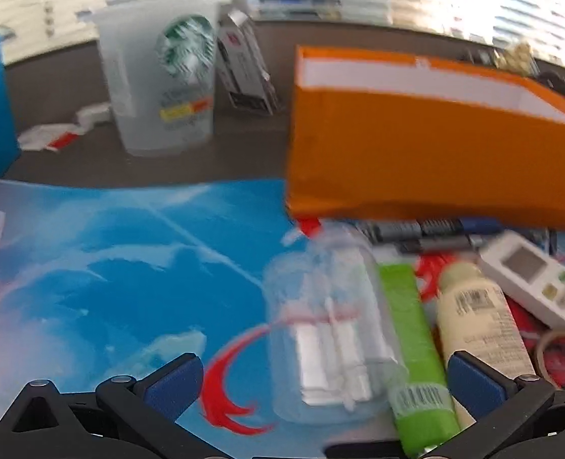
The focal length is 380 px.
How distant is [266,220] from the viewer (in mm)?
293

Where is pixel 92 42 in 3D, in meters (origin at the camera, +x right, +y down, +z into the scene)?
(-0.300, -0.293, 0.481)

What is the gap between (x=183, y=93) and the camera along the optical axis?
1.218 feet

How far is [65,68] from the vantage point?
0.501 meters

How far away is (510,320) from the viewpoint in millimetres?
166

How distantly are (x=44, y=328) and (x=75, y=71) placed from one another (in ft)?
1.558

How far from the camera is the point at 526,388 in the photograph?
7.4cm

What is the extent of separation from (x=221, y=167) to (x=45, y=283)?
0.669ft

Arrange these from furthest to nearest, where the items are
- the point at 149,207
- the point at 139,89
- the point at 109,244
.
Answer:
the point at 139,89 → the point at 149,207 → the point at 109,244

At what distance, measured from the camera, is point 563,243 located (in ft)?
0.886

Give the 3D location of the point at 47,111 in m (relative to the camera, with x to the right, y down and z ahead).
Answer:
(-0.410, -0.210, 0.540)

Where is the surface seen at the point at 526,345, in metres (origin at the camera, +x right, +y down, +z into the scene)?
(0.146, 0.068, 0.185)

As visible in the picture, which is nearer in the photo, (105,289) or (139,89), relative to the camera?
(105,289)

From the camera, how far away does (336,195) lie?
278 mm

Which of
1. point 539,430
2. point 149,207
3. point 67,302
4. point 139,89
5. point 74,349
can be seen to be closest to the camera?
point 539,430

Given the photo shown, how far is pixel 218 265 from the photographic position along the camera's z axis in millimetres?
252

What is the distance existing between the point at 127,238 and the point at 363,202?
183mm

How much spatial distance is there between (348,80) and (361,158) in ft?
0.641

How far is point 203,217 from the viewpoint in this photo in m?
0.298

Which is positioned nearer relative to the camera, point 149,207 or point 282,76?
point 149,207

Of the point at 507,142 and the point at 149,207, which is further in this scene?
the point at 149,207

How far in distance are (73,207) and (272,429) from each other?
265mm

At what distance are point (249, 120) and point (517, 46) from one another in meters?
0.443
